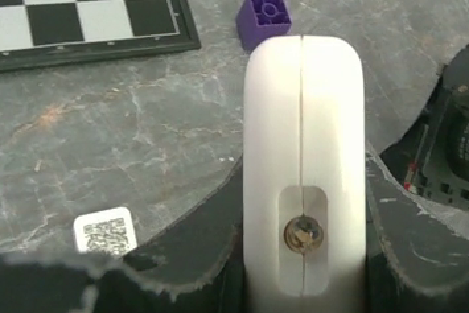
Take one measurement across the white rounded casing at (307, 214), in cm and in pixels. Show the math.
True span ≈ 1.8 cm
Edges: (243, 214), (365, 214)
Span in pixels = 365 - 243 = 122 px
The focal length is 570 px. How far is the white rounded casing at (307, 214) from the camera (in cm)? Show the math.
Distance = focal length * true span / span in pixels = 570 * 1.8 / 122 = 8.4 cm
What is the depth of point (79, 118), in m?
0.412
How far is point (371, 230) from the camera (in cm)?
8.9
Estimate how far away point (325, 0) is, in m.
0.563
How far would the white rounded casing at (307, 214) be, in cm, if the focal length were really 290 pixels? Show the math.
Distance = focal length * true span / span in pixels = 290 * 1.8 / 122 = 4.3 cm
